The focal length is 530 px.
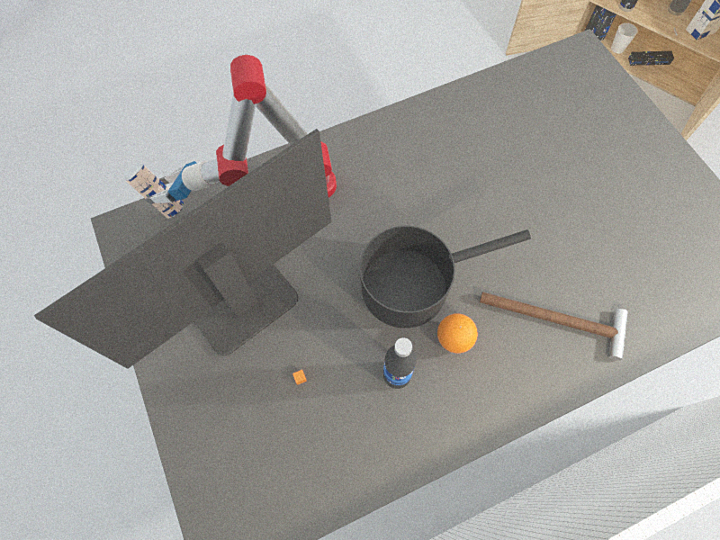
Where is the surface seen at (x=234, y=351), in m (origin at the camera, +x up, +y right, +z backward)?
(-0.179, -0.276, -1.170)

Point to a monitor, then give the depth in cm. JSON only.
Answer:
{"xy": [196, 242], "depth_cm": 91.3}

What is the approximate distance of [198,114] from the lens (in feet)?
7.763

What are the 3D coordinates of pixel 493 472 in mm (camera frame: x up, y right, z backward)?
(-670, 441, -1760)

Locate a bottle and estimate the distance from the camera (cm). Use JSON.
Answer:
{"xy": [399, 364], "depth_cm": 98.0}

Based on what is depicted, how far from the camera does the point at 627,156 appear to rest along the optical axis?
1357 mm

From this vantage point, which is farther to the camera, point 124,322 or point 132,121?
point 132,121

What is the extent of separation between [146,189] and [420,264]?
63.9 centimetres

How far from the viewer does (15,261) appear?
2094 millimetres

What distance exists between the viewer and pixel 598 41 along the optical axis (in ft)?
4.956

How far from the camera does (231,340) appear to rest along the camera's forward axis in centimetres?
117.0

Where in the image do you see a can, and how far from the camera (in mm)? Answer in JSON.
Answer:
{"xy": [151, 188], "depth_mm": 1182}

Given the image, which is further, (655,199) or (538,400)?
(655,199)

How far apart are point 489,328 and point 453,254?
0.192 m

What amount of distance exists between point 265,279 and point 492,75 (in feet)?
2.767

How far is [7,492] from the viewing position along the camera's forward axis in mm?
1759

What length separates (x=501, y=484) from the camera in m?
1.746

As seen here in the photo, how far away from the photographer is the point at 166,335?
108.6 centimetres

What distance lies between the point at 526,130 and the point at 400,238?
487mm

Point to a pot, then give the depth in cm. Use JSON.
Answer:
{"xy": [414, 273], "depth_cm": 123.3}
